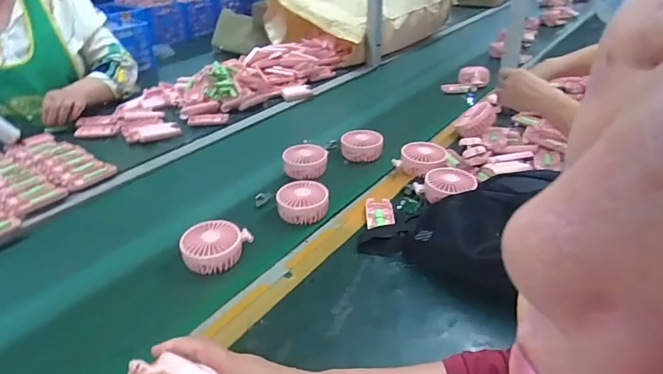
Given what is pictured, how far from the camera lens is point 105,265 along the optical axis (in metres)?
0.704

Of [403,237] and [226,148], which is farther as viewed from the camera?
[226,148]

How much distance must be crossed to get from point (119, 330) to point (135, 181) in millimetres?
389

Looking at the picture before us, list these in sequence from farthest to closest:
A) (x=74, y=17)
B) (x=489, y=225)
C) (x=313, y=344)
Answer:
(x=74, y=17)
(x=489, y=225)
(x=313, y=344)

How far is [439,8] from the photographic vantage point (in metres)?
1.758

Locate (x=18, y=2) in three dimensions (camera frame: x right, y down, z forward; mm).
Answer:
(-760, -447, 1093)

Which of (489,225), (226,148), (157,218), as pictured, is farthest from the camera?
(226,148)

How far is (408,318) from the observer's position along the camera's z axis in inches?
23.67

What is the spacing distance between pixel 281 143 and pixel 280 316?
51.4cm

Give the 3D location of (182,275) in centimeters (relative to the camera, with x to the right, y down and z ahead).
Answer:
(-22.0, 13.0, 66.6)

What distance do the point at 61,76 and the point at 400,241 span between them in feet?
3.331

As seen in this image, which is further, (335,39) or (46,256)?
(335,39)

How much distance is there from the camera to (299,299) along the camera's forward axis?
24.10 inches

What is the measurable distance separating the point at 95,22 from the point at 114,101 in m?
0.242

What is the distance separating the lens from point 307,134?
1.094 m

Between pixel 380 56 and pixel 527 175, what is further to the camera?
pixel 380 56

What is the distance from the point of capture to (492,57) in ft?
5.056

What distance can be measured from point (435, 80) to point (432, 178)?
2.283ft

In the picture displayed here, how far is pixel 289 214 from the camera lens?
75.7 centimetres

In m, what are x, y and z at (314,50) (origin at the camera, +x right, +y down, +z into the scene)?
(-0.054, -0.434, 1.439)

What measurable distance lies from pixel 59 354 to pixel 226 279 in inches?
8.63

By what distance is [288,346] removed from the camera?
0.551m

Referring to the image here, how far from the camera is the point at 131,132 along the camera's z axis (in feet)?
3.385
